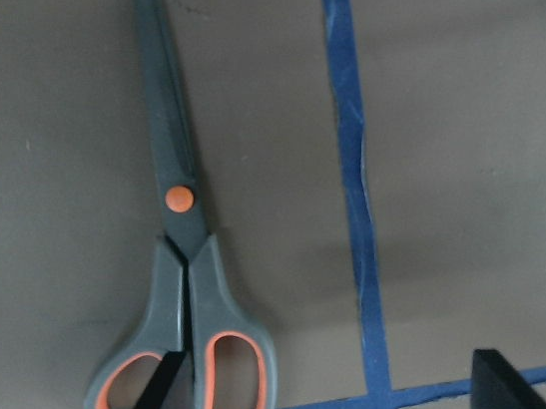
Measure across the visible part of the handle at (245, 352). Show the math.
Actual size: about 3.2 cm
Edges: (195, 352), (274, 353)
Size in the image = sqrt((274 - 195)^2 + (353 - 352)^2) = 79 px
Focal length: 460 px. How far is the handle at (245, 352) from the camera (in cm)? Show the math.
Distance = focal length * actual size / size in the image = 460 * 3.2 / 79 = 18.6 cm
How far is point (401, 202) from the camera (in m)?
0.19
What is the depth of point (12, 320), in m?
0.19
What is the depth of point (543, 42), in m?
0.18
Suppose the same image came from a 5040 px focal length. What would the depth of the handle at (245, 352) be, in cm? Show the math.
Distance = focal length * actual size / size in the image = 5040 * 3.2 / 79 = 204.2 cm
